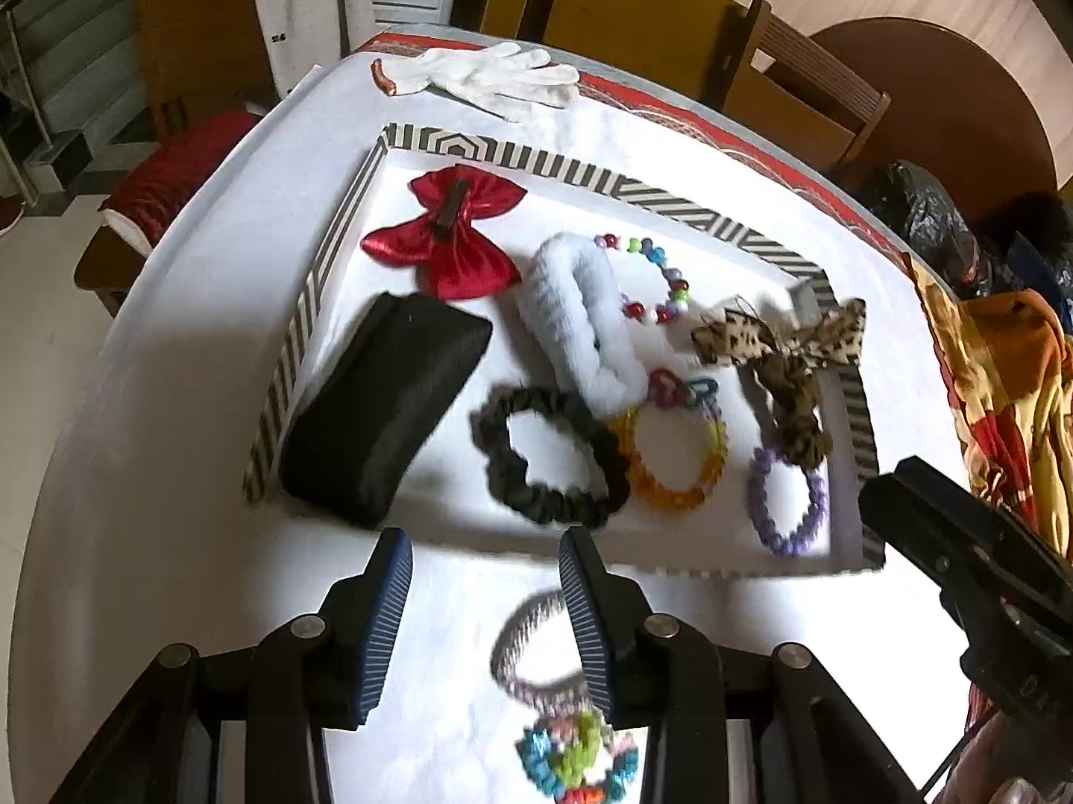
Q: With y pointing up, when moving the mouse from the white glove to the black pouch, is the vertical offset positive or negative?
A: negative
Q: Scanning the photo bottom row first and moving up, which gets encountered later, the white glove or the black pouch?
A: the white glove
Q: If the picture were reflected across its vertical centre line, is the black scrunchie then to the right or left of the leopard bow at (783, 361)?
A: right
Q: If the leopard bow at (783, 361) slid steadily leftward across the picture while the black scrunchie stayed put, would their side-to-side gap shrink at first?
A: yes
